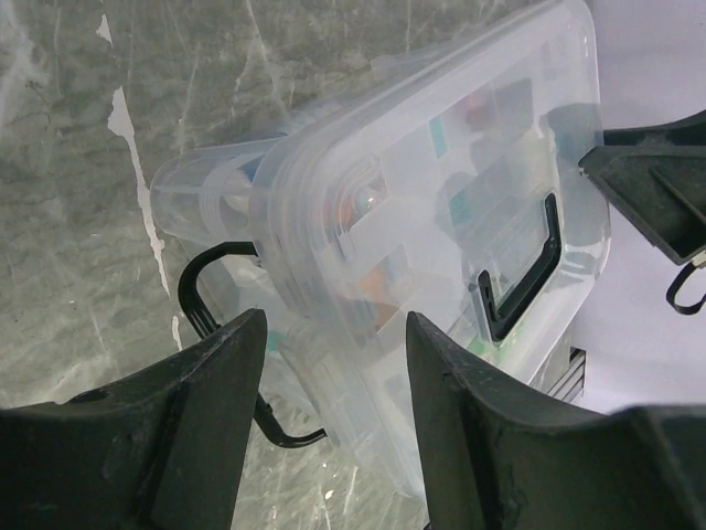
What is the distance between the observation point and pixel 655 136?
26.8cm

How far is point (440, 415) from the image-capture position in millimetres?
93

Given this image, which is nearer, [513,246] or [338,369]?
[338,369]

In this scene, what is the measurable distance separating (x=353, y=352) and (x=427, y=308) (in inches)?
1.55

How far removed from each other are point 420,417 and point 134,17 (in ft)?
0.681

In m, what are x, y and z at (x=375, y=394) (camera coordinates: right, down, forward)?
(0.008, 0.042, 0.143)

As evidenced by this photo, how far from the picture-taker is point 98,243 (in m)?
0.197

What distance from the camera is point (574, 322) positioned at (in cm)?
73.8

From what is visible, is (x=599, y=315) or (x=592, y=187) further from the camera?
(x=599, y=315)

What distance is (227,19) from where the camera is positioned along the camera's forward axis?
22.3cm

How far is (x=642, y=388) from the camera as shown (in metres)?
0.696

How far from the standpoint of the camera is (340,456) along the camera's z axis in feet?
1.118

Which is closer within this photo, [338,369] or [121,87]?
[338,369]

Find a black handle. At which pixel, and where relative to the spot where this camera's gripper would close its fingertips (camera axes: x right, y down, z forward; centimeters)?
[534, 283], offset (8.9, -1.1, 6.4)

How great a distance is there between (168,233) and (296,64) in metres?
0.125

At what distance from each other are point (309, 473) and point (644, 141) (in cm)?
32.0

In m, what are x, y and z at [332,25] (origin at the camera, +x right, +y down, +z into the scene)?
(-0.012, -0.152, 0.270)

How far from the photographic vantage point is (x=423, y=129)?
14.6 centimetres
